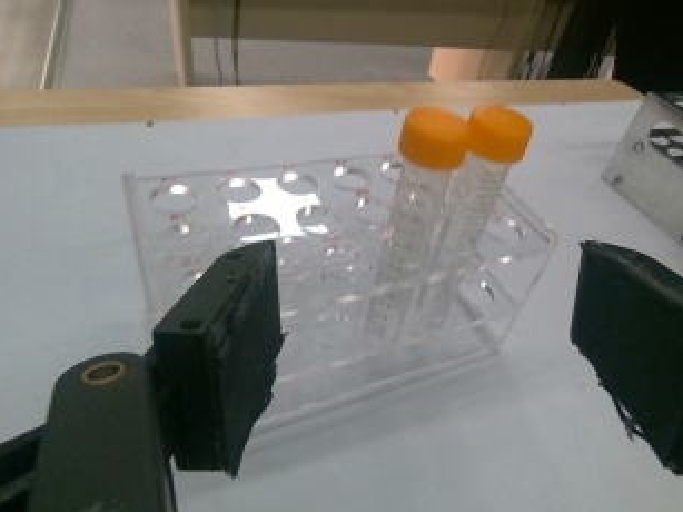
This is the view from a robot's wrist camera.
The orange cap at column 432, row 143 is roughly 2 cm across.
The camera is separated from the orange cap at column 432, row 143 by 14 cm.
